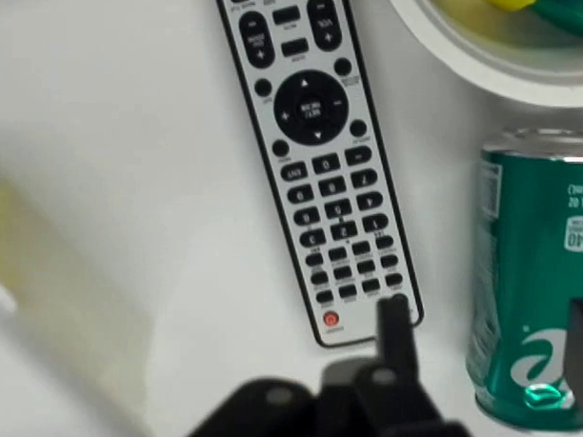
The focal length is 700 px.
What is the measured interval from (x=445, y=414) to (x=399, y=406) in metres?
0.234

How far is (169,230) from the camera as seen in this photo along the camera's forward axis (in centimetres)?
31.8

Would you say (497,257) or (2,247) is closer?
(497,257)

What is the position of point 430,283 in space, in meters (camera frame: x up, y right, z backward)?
(-0.030, 0.064, -0.318)

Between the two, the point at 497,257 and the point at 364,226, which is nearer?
the point at 497,257

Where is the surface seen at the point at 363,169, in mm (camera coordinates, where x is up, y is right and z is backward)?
(20, 30, -291)

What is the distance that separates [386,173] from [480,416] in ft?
0.438

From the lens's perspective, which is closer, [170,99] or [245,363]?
[170,99]

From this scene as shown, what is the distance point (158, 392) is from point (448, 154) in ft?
0.573

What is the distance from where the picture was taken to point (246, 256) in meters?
0.319

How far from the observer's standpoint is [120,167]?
0.312 metres

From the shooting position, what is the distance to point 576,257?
25.4cm

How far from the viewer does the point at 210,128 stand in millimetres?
307

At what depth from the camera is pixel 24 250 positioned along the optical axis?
12.52 inches

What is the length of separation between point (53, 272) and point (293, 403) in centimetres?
23.1

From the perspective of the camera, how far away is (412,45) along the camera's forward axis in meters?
0.297

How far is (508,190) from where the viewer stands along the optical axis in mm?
261

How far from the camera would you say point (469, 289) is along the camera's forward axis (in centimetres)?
31.7

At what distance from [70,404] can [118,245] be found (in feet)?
0.426

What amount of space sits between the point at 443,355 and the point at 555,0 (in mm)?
163

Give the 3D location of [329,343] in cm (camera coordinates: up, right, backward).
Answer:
(-5.6, 1.7, -31.1)

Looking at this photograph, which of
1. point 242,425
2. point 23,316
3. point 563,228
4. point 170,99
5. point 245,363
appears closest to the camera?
point 242,425

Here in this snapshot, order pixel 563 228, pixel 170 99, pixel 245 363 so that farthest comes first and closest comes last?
pixel 245 363 → pixel 170 99 → pixel 563 228
